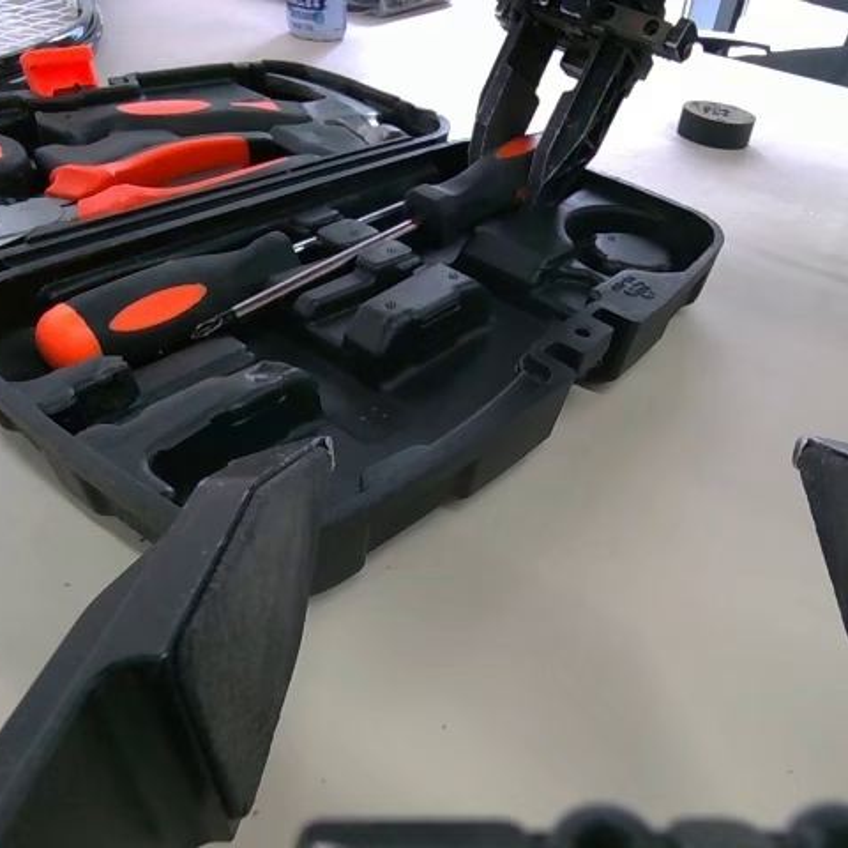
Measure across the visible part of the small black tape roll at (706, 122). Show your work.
Actual size: about 4.9 cm
Edges: (681, 116), (752, 134)
Size in pixels = sqrt((752 - 681)^2 + (134 - 116)^2) = 73 px
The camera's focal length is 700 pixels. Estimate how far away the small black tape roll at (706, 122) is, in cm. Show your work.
Depth = focal length * actual size / size in pixels = 700 * 4.9 / 73 = 47.0 cm
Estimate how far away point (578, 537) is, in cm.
18.9
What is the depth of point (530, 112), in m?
0.300
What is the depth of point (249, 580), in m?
0.072
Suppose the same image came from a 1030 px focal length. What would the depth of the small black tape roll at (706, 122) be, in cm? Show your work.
Depth = focal length * actual size / size in pixels = 1030 * 4.9 / 73 = 69.1 cm
